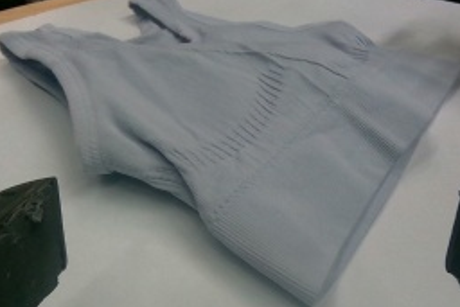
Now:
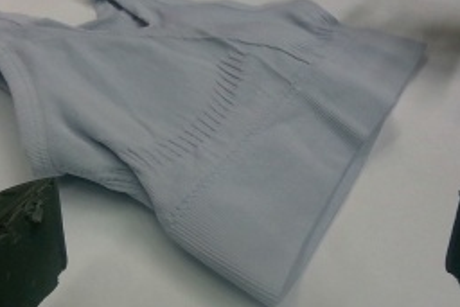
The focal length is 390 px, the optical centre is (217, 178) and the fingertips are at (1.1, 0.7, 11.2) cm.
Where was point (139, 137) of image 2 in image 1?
[184, 140]
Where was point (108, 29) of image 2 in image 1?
[153, 44]
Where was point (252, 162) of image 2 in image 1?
[291, 168]
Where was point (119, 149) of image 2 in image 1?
[166, 150]
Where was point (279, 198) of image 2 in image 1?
[317, 203]
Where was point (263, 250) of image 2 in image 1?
[302, 250]
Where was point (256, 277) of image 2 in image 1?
[296, 275]
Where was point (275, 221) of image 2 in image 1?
[314, 224]
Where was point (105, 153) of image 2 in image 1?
[152, 153]
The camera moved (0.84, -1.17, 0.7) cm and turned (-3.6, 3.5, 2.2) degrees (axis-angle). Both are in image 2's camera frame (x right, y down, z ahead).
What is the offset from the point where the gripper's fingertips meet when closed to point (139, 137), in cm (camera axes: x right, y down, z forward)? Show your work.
Same point in image 1: (184, 140)
Lens distortion: small
Without the rotation = (184, 140) rotated by (3.6, -3.5, -2.2) degrees = (158, 116)
Shift in y = 116 - 137 = -21 px
Pixels from centre = 116 - 178 = -62 px
Depth = (focal length · move down - pixels from centre · move ahead) / shift = (390 · (-1.17) - (-62) · 0.7) / (-21) = (-456.3 - (-43.4)) / (-21) = -412.9 / (-21) = 19.7 cm
Right of the camera = (x - centre x) · depth / focal length = (139 - 217) · 19.7 / 390 = -3.9 cm
Down from the camera = (y - centre y) · depth / focal length = (137 - 178) · 19.7 / 390 = -2.1 cm
From the fingertips = (right, down, depth) - fingertips = (-3.9, -2.1, 19.7) - (1.1, 0.7, 11.2) = (-5.0, -2.8, 8.5) cm
Would the fingertips close on that exact spot? no
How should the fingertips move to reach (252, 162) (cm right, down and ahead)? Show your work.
Same point in image 1: (291, 168)
Lens distortion: small
Without the rotation = (291, 168) rotated by (3.6, -3.5, -2.2) degrees = (266, 141)
Shift in y = 141 - 162 = -21 px
Pixels from centre = 141 - 178 = -37 px
Depth = (focal length · move down - pixels from centre · move ahead) / shift = (390 · (-1.17) - (-37) · 0.7) / (-21) = (-456.3 - (-25.9)) / (-21) = -430.4 / (-21) = 20.5 cm
Right of the camera = (x - centre x) · depth / focal length = (252 - 217) · 20.5 / 390 = 1.8 cm
Down from the camera = (y - centre y) · depth / focal length = (162 - 178) · 20.5 / 390 = -0.8 cm
From the fingertips = (right, down, depth) - fingertips = (1.8, -0.8, 20.5) - (1.1, 0.7, 11.2) = (0.7, -1.5, 9.3) cm
Would the fingertips close on that exact spot? no
